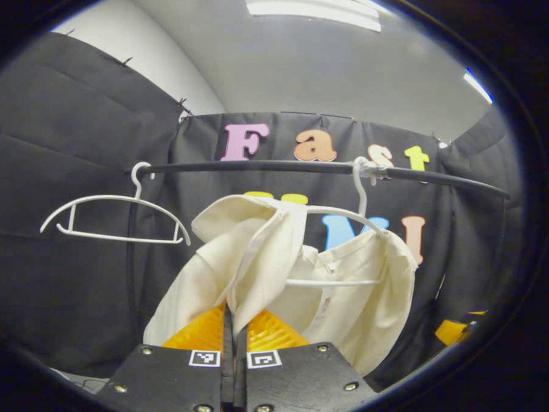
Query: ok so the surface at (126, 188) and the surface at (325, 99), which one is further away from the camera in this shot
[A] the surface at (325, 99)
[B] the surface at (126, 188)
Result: A
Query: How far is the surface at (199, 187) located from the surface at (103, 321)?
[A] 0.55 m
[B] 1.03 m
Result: B
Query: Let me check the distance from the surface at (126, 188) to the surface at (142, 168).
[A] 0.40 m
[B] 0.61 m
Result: B
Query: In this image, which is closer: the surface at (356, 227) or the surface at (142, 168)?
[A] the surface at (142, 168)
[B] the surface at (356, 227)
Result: A
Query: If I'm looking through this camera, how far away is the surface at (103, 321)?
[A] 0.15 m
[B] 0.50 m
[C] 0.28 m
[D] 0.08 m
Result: B
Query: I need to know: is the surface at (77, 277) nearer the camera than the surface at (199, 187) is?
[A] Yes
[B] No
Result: A
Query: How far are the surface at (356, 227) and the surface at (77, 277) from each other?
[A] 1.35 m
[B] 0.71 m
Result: A
